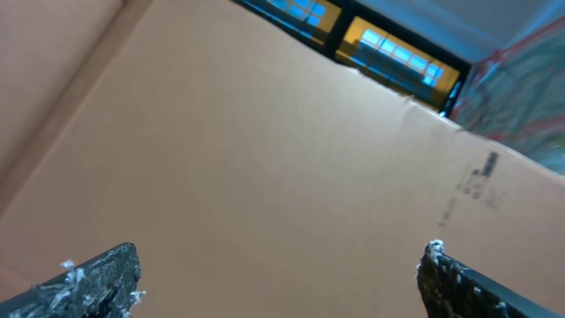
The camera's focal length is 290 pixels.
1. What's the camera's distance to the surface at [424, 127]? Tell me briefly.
27.2 inches, roughly.
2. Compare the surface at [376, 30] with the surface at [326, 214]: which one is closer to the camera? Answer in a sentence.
The surface at [326, 214] is closer to the camera.
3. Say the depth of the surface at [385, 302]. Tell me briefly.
Somewhere near 25.2 inches.
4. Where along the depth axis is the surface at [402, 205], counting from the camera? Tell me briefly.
26.3 inches, roughly.
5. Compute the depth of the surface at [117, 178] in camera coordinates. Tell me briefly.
Roughly 25.2 inches.
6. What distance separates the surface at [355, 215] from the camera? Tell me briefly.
About 26.0 inches from the camera.
